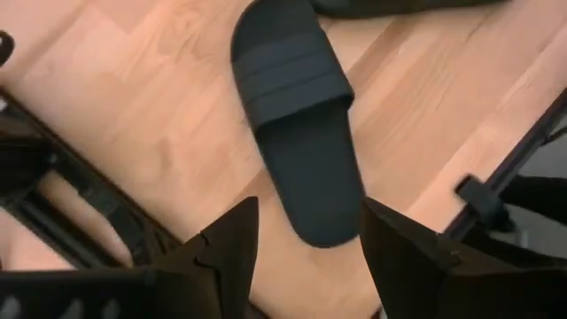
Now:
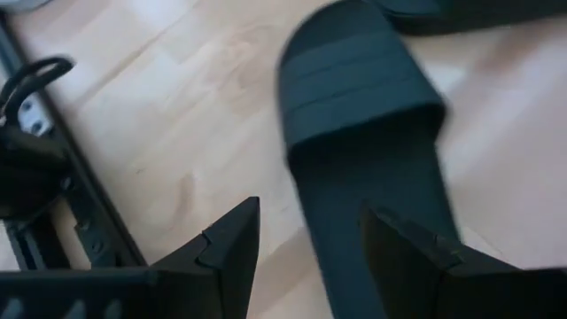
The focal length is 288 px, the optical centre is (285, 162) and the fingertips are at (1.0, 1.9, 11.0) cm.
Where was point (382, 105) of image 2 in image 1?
[316, 97]
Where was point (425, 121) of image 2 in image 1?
[341, 101]
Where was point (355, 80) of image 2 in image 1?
[296, 76]
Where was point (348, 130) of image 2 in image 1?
[294, 114]
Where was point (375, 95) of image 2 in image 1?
[310, 89]
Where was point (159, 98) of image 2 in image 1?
[115, 70]
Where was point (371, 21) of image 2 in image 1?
[302, 18]
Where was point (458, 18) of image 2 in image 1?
[360, 11]
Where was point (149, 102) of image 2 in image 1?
[105, 74]
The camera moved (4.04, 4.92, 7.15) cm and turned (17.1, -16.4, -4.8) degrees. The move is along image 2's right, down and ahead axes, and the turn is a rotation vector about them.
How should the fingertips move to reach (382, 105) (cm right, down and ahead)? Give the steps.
Match in image 1: (316, 97)
Lens distortion: small
Without the rotation = (316, 97) rotated by (-17.1, 16.4, 4.8) degrees = (405, 190)
Parallax in y = 190 - 105 = 85 px
Pixels from centre = 190 - 162 = 28 px
Depth = (focal length × move down - pixels from centre × move ahead) / parallax = (288 × 4.92 - 28 × 7.15) / 85 = (1416.96 - 200.2) / 85 = 1216.76 / 85 = 14.3 cm
Right of the camera = (x - centre x) × depth / focal length = (382 - 285) × 14.3 / 288 = 4.8 cm
Down from the camera = (y - centre y) × depth / focal length = (105 - 162) × 14.3 / 288 = -2.8 cm
From the fingertips = (right, down, depth) - fingertips = (4.8, -2.8, 14.3) - (1.0, 1.9, 11.0) = (3.8, -4.7, 3.3) cm
Is that point where the fingertips would close? no
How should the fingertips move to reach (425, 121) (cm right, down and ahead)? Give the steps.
Match in image 1: (341, 101)
Lens distortion: small
Without the rotation = (341, 101) rotated by (-17.1, 16.4, 4.8) degrees = (435, 196)
Parallax in y = 196 - 121 = 75 px
Pixels from centre = 196 - 162 = 34 px
Depth = (focal length × move down - pixels from centre × move ahead) / parallax = (288 × 4.92 - 34 × 7.15) / 75 = (1416.96 - 243.1) / 75 = 1173.86 / 75 = 15.7 cm
Right of the camera = (x - centre x) × depth / focal length = (425 - 285) × 15.7 / 288 = 7.6 cm
Down from the camera = (y - centre y) × depth / focal length = (121 - 162) × 15.7 / 288 = -2.2 cm
From the fingertips = (right, down, depth) - fingertips = (7.6, -2.2, 15.7) - (1.0, 1.9, 11.0) = (6.6, -4.1, 4.7) cm
Is that point where the fingertips would close? no
